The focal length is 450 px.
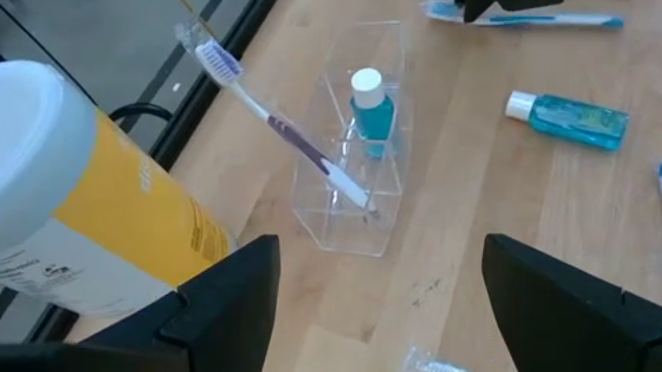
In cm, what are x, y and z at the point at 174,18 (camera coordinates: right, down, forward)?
(-74.6, -79.6, 211.8)

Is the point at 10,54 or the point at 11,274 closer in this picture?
the point at 11,274

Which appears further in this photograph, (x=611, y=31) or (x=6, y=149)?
(x=611, y=31)

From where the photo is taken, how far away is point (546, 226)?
33.3 centimetres

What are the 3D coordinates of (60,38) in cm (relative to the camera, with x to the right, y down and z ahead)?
(-139.6, -76.3, 229.9)

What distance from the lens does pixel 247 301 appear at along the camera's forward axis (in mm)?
82

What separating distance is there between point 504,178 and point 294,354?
0.699 ft

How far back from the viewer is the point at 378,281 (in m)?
0.346

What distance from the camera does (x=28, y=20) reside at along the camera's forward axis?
97.31 inches

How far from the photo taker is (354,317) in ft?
1.105

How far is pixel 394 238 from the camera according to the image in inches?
14.16

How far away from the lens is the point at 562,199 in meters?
0.340

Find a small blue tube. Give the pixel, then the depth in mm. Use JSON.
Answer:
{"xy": [371, 125], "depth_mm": 355}

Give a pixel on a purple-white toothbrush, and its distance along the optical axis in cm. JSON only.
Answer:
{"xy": [279, 127], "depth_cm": 31.8}

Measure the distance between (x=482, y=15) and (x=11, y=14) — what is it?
3.007 m

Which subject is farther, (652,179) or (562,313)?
(652,179)

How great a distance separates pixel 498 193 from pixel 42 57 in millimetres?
2557

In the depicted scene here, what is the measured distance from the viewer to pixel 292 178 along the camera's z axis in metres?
0.415

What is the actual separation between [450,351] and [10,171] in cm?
27.5
